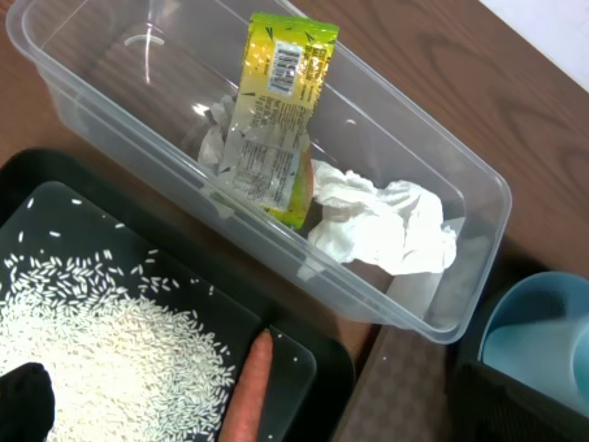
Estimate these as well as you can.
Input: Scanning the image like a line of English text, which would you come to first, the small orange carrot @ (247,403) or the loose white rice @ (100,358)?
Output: The loose white rice.
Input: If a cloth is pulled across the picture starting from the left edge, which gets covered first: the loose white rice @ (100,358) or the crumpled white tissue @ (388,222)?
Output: The loose white rice.
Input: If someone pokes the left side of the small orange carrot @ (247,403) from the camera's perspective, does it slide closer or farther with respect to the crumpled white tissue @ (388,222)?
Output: Closer.
